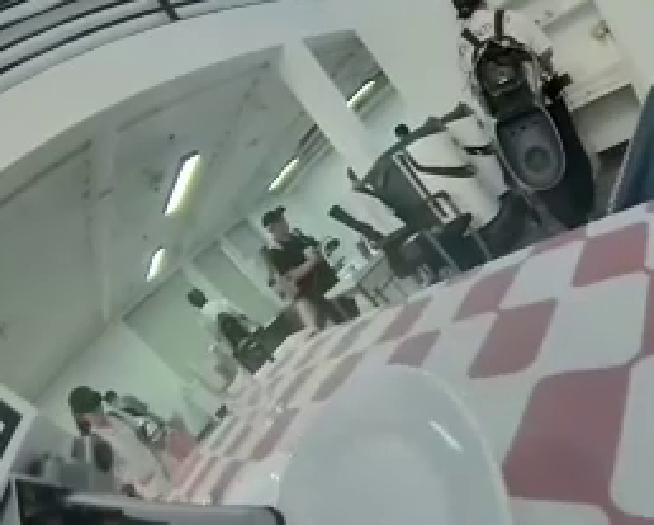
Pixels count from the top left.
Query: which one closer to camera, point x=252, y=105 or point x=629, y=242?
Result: point x=629, y=242
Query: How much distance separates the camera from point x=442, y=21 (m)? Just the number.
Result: 3.1
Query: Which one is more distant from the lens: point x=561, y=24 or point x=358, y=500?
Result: point x=561, y=24
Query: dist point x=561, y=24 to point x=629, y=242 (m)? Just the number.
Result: 3.3
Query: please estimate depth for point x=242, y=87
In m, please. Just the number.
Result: 4.1
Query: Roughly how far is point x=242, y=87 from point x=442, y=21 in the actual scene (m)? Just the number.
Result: 2.0
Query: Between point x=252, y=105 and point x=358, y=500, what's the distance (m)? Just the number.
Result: 4.9
